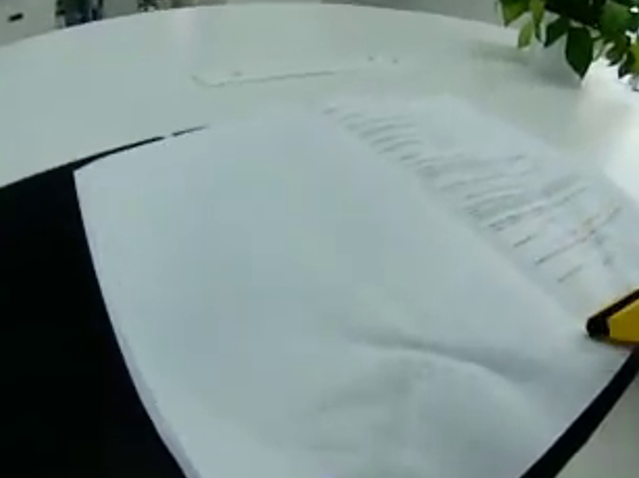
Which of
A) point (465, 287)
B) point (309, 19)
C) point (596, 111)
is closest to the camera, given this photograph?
point (465, 287)

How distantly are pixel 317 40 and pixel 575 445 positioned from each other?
2.109ft

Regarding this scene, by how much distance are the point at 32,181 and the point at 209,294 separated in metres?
0.185

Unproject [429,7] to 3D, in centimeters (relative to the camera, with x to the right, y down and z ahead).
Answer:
(70.1, -165.1, 271.3)

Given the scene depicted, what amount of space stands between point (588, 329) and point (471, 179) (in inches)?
5.59

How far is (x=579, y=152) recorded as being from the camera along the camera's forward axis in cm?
40.4

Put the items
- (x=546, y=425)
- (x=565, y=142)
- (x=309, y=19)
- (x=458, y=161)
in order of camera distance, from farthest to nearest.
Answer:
(x=309, y=19), (x=565, y=142), (x=458, y=161), (x=546, y=425)

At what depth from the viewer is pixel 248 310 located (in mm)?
184

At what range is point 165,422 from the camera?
5.49 inches

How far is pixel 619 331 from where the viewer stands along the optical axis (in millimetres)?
152

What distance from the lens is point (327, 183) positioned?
265 mm

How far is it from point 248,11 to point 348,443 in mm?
921

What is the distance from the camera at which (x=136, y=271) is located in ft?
0.653

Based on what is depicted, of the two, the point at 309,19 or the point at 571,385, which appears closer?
the point at 571,385

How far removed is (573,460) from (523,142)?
304mm

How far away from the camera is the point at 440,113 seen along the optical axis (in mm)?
390

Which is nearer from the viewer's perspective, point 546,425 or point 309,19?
point 546,425

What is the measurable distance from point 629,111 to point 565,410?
2.653ft

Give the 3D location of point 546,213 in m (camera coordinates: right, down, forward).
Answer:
(0.148, -0.020, 0.262)

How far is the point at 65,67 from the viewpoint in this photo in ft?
1.616

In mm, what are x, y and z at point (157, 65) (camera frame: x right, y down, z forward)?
(-201, -211, 478)

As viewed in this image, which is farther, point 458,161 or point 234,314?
point 458,161

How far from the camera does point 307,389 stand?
6.06 inches
